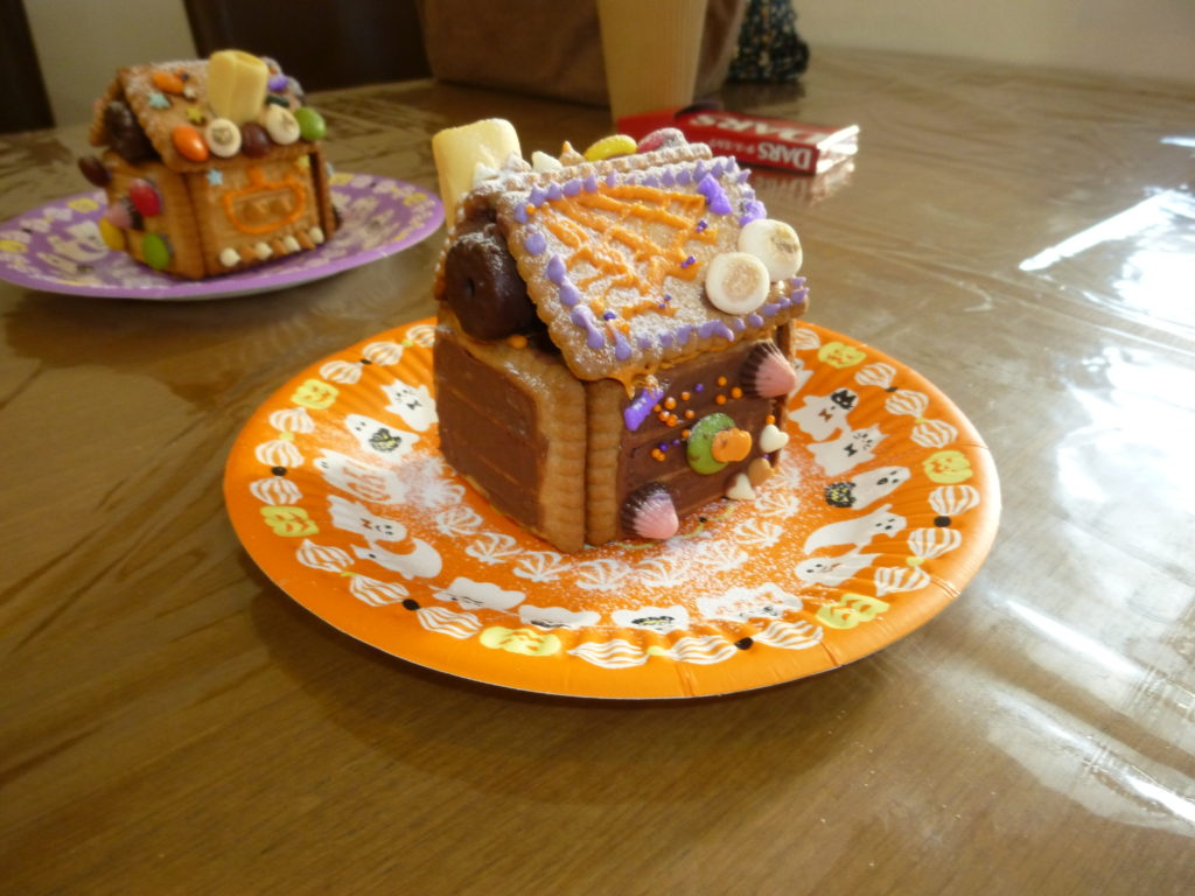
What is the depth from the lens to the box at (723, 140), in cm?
55.3
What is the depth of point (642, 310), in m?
0.17
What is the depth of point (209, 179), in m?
0.32
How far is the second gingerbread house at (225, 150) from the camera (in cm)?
35.6
